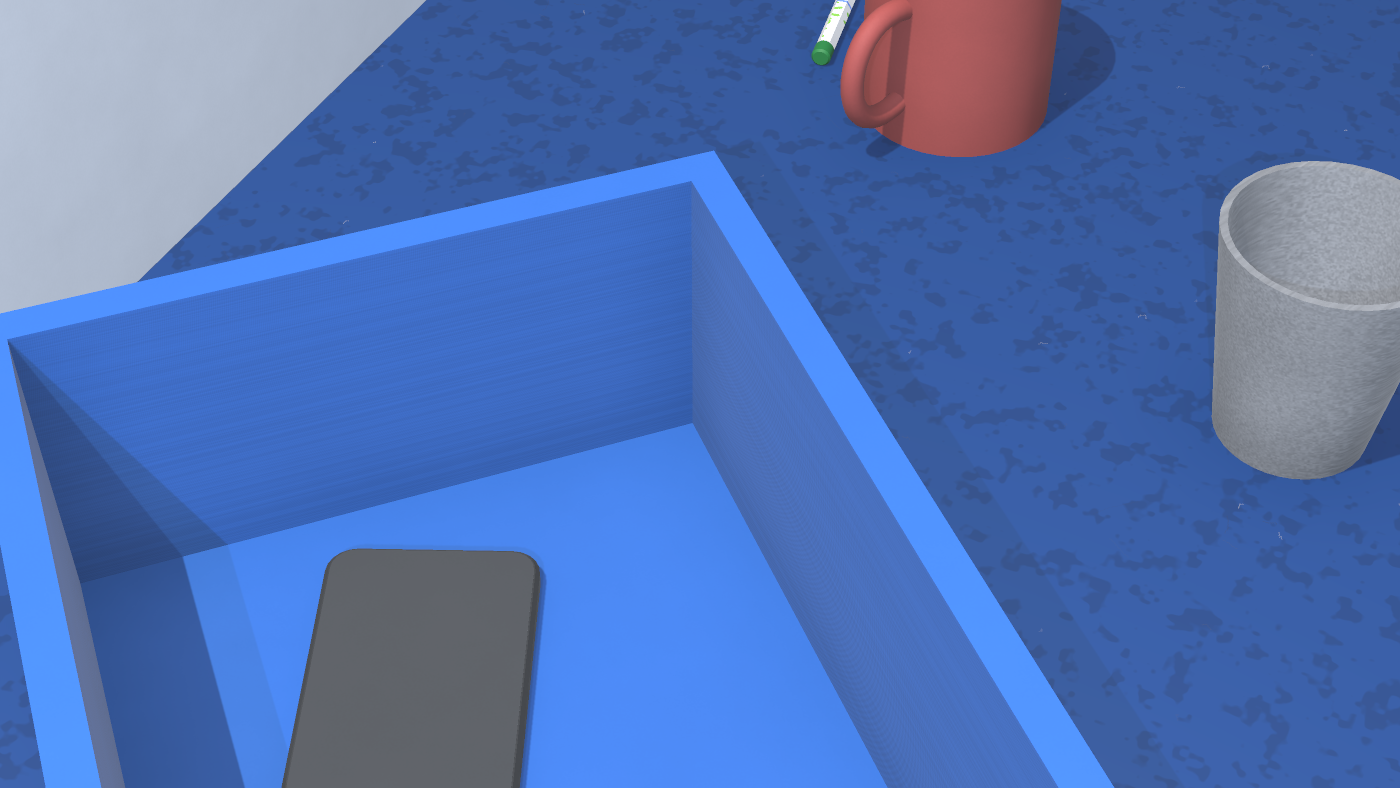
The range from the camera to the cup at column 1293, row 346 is 0.753 m.
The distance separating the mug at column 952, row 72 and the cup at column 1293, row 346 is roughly 0.230 m.
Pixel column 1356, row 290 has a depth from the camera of 0.812 m.
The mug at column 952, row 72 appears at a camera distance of 0.921 m.
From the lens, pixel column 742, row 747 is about 0.712 m away.
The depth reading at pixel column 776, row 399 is 0.711 m.
